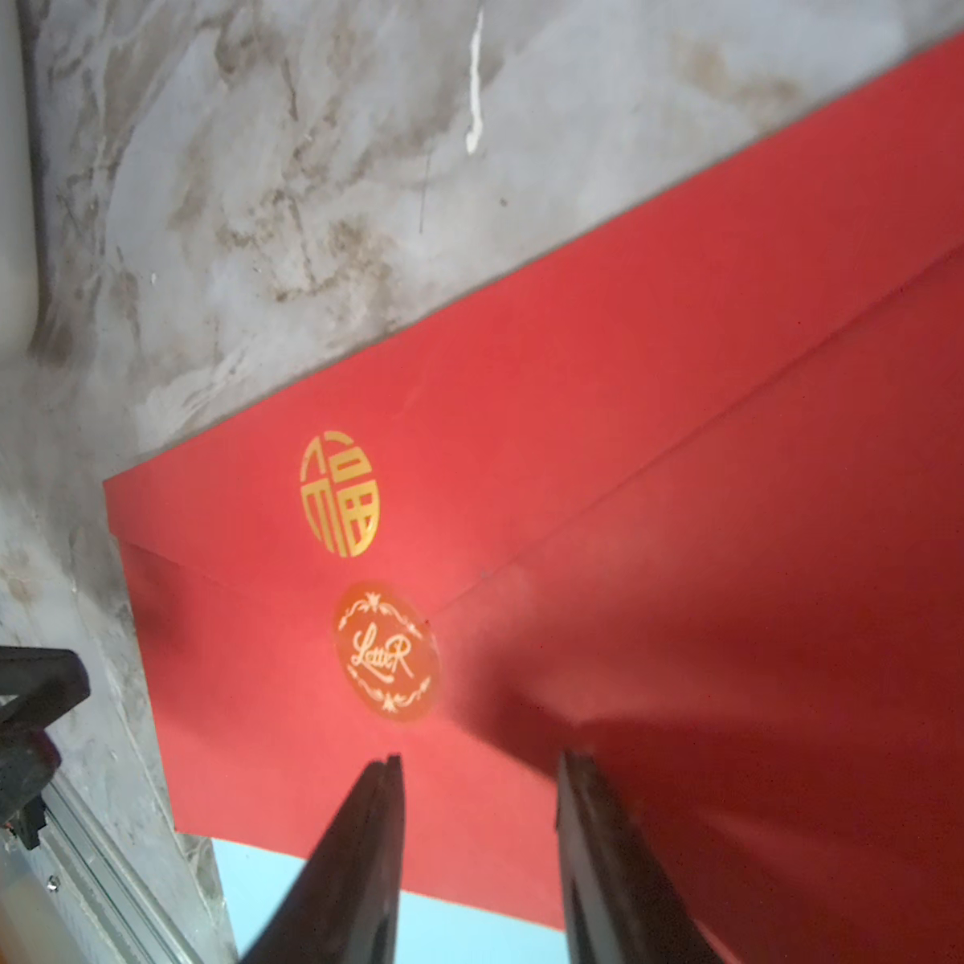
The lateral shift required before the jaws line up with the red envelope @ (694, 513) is 2.9 cm to the right.
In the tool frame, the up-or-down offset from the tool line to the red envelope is 5.0 cm up.
